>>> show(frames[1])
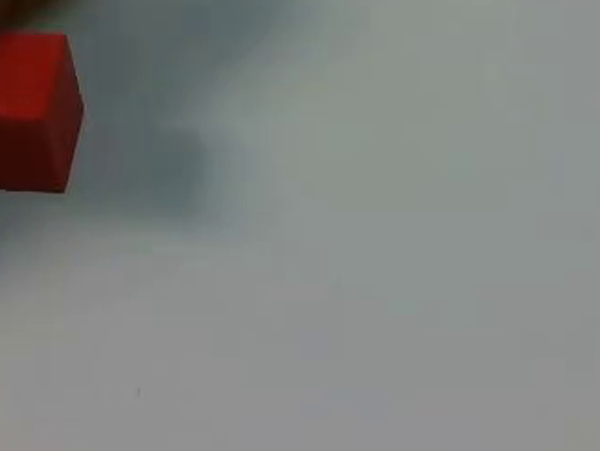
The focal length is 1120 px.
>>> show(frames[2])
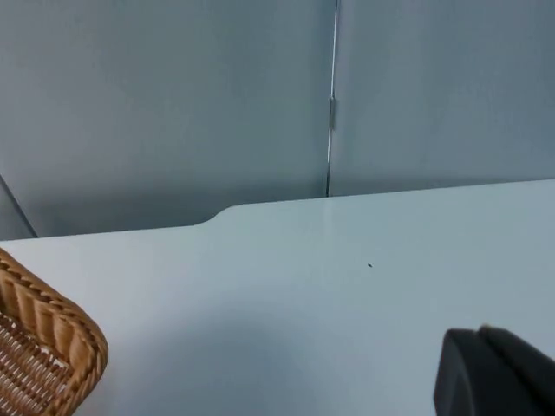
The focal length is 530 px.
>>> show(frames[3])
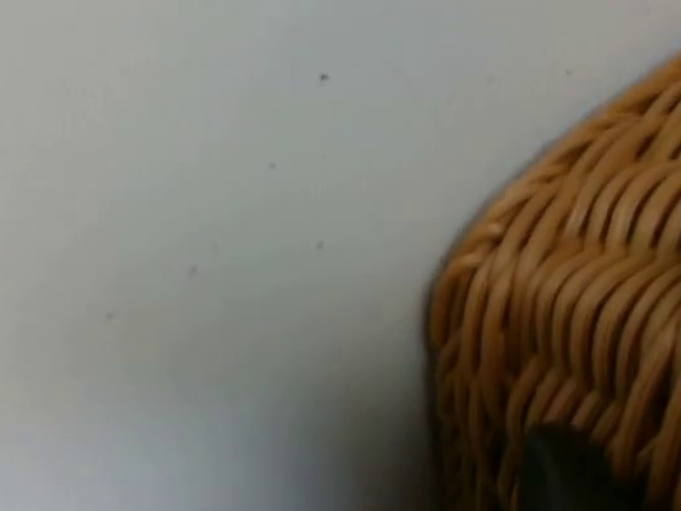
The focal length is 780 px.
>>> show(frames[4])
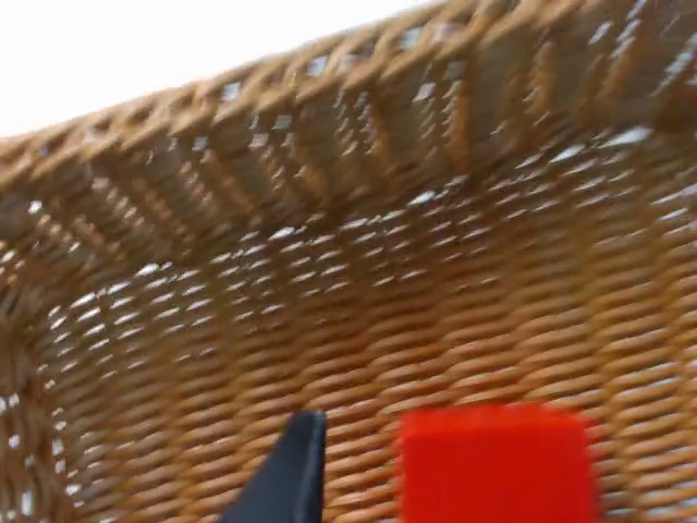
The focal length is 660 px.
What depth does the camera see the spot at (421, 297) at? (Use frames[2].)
589 millimeters
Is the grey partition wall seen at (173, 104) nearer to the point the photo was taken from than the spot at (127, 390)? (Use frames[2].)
no
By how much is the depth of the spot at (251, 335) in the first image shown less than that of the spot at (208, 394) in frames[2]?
79 millimeters
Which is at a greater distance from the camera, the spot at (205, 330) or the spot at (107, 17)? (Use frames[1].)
the spot at (107, 17)
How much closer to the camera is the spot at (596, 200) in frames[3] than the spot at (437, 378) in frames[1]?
299 millimeters
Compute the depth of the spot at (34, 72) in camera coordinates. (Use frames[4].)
362 millimeters
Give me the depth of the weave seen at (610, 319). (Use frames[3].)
114 millimeters
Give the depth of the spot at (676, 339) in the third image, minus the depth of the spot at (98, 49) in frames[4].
-259 millimeters
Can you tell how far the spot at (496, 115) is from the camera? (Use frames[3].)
152 millimeters
